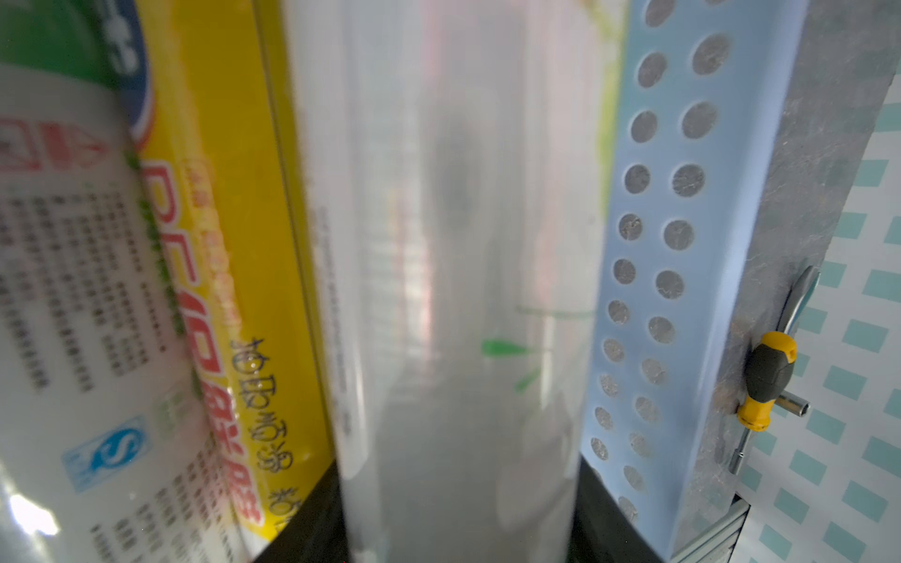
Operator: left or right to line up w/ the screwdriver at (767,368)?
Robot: right
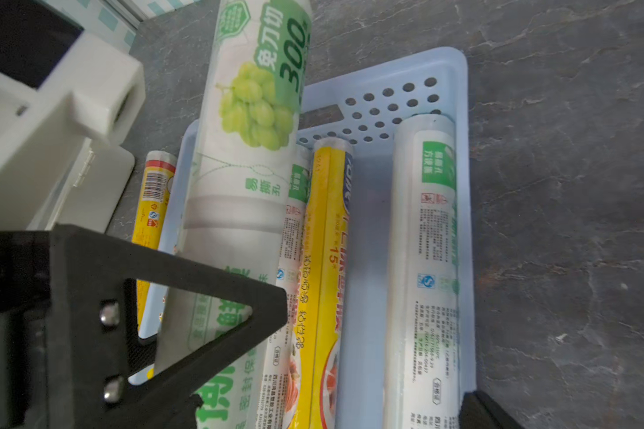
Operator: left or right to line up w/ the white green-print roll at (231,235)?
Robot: left
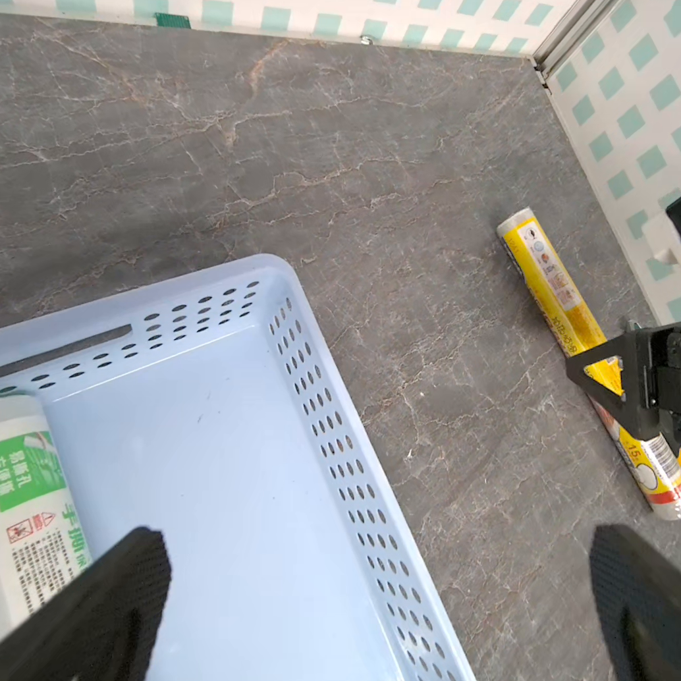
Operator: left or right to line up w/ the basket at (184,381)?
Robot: left
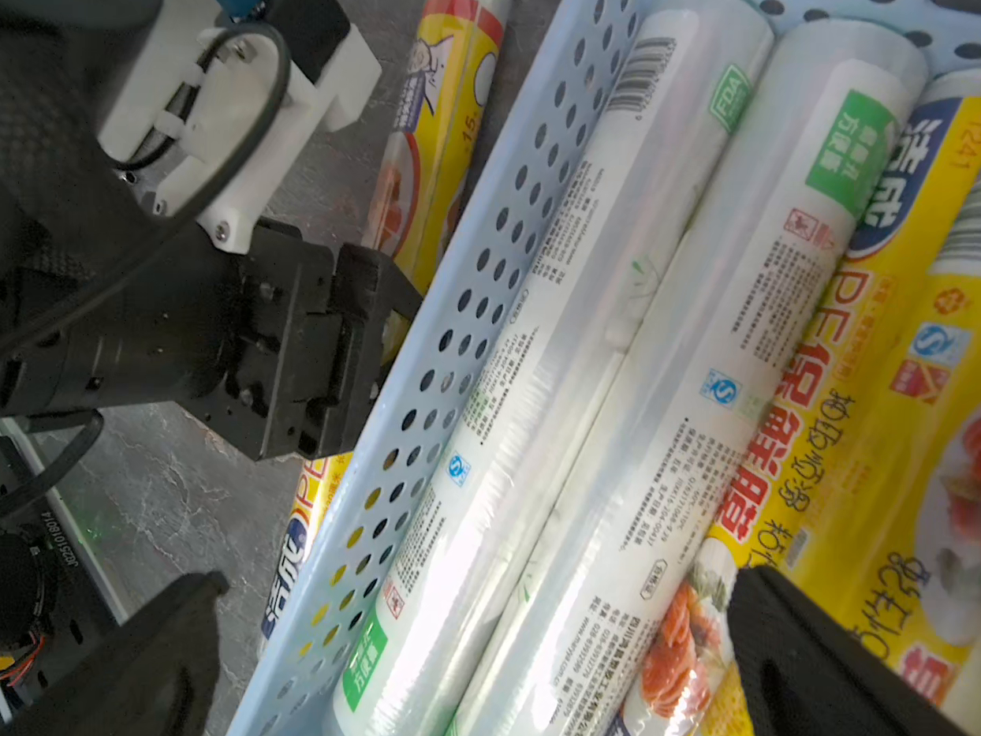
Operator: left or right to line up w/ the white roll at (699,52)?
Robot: right
